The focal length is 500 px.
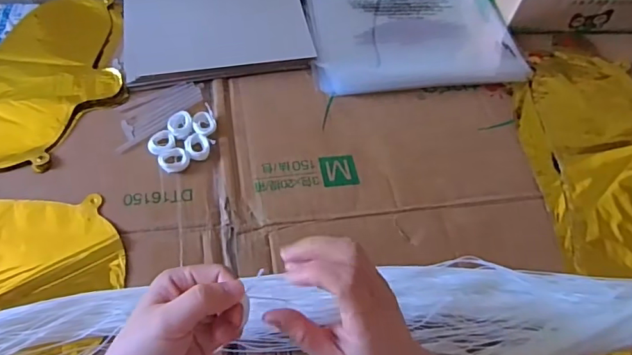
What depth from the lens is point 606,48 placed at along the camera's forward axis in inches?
24.12

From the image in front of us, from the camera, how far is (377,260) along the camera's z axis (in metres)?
0.445

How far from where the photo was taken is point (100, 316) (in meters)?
0.374

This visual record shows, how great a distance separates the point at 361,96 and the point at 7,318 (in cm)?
38.6

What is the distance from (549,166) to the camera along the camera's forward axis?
509 millimetres

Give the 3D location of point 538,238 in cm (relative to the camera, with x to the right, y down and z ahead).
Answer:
(19.2, 5.3, 47.7)

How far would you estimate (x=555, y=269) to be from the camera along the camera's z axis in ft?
1.519

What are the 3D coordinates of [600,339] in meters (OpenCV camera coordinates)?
(0.211, 0.122, 0.419)

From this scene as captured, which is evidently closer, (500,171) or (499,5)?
(500,171)

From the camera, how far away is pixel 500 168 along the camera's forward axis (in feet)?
1.653

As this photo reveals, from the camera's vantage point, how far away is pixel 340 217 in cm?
45.6

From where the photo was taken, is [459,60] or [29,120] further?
[459,60]

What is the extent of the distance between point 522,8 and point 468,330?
0.356 meters

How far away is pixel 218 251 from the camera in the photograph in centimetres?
43.0

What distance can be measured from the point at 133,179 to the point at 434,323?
29.2 cm

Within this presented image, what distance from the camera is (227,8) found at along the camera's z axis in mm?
574

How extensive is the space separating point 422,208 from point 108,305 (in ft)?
0.935

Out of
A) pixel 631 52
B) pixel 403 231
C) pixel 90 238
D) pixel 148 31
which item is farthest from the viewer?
pixel 631 52

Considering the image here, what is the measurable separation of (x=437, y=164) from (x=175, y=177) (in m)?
0.251

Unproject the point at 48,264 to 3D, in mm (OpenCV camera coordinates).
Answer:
(-231, 75, 403)

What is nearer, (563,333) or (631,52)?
(563,333)

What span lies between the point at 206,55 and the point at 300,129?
0.141 meters

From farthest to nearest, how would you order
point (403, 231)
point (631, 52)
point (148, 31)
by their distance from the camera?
point (631, 52) > point (148, 31) > point (403, 231)
